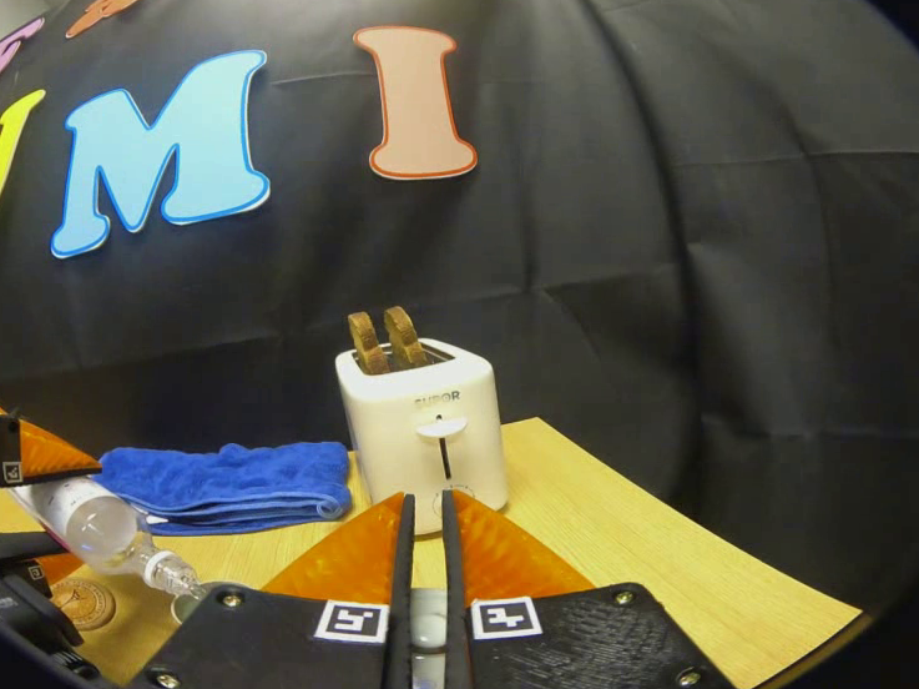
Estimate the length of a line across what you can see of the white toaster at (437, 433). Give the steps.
Actual span ≈ 11.8 cm
Endpoints: (352, 448), (500, 423)
Span in the image = √((500 − 352)² + (448 − 423)²) = 150 px
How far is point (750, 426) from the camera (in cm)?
34.3
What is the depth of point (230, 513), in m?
0.314
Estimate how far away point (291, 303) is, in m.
0.482
